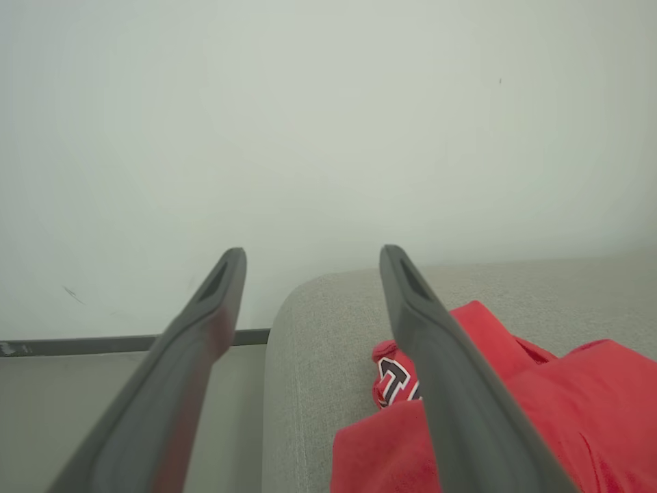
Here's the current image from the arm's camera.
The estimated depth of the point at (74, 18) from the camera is 52 centimeters.
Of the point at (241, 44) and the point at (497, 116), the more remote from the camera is the point at (497, 116).
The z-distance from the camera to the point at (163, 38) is 55 centimeters.
